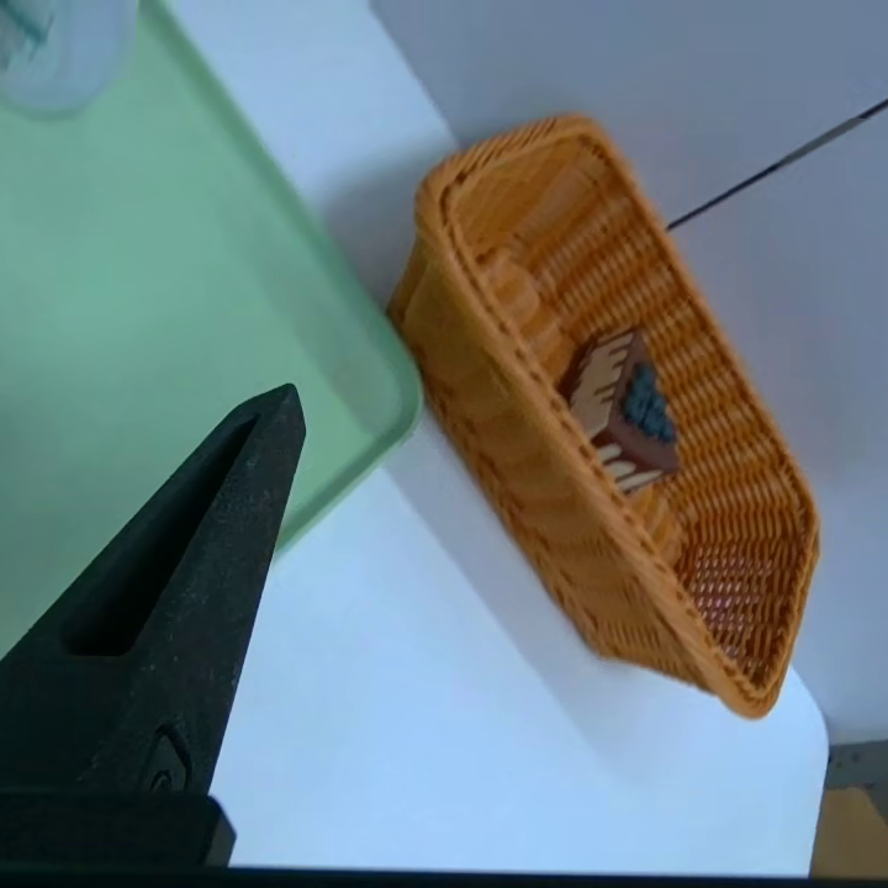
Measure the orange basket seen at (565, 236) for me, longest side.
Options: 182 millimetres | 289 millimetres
289 millimetres
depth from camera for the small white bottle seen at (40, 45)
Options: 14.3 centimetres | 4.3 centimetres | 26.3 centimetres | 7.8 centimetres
26.3 centimetres
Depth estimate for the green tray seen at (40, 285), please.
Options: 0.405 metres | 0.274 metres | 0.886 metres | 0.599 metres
0.274 metres
